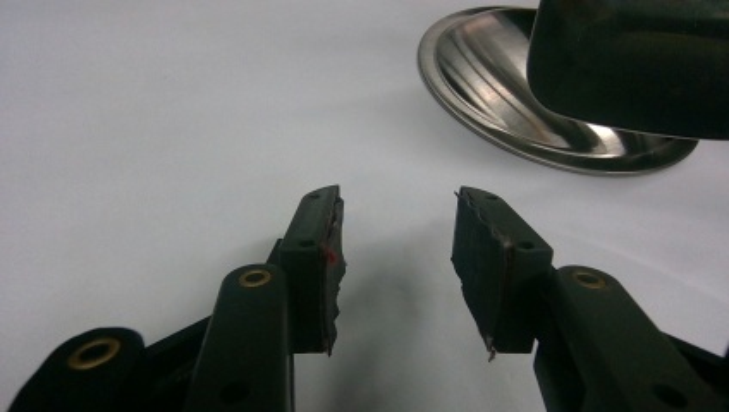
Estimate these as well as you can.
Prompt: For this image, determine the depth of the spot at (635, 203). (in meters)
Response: Approximately 0.153 m.

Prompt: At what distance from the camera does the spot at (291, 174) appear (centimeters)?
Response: Approximately 14.8 cm.

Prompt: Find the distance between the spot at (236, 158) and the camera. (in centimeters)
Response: Approximately 15.1 cm.

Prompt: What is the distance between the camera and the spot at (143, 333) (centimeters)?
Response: Approximately 10.7 cm.

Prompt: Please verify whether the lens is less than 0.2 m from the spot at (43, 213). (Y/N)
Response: Y.

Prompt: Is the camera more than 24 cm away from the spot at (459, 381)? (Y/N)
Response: N.

